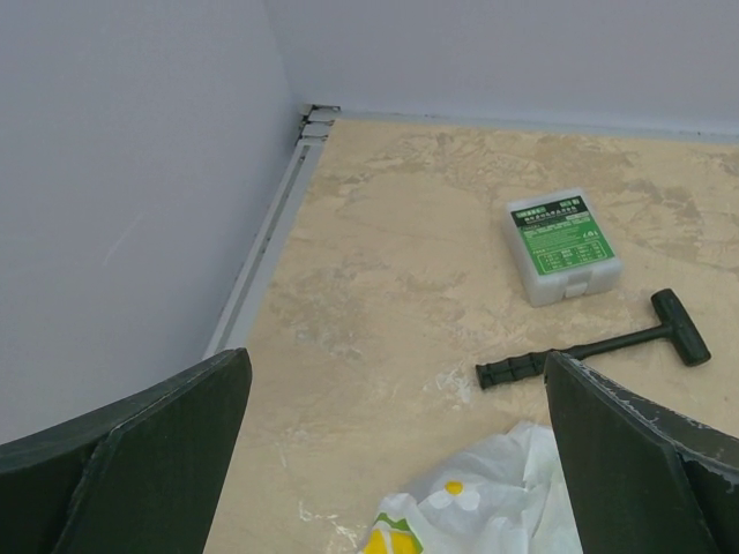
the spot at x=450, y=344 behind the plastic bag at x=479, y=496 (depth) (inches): 6.5
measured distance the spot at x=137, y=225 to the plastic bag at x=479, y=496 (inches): 14.2
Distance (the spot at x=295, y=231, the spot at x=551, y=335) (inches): 12.0
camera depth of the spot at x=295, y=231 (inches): 22.8
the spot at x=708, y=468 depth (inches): 2.5
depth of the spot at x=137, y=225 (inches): 18.0
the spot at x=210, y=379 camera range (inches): 4.9
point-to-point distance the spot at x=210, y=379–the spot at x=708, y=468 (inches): 4.1
